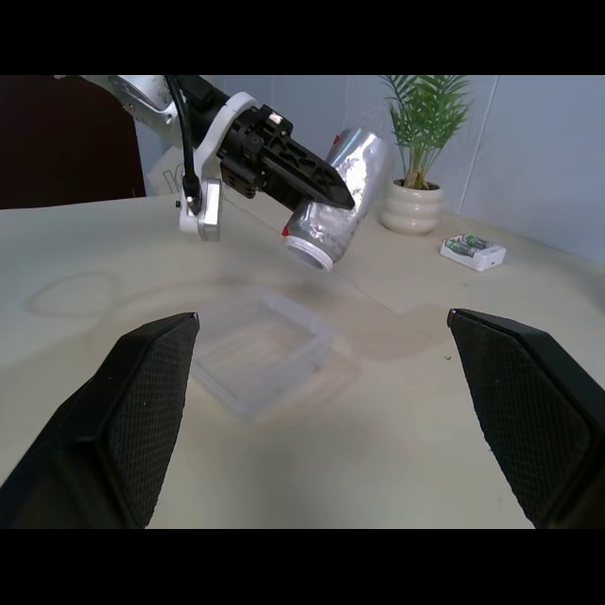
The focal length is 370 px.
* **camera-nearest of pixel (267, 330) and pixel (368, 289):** pixel (267, 330)
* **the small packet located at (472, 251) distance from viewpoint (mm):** 548
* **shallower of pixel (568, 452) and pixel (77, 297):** pixel (568, 452)
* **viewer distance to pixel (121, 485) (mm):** 61
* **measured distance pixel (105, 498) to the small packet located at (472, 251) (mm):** 577
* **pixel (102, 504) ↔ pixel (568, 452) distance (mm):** 76
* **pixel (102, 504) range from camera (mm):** 60
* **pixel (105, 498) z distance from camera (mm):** 60
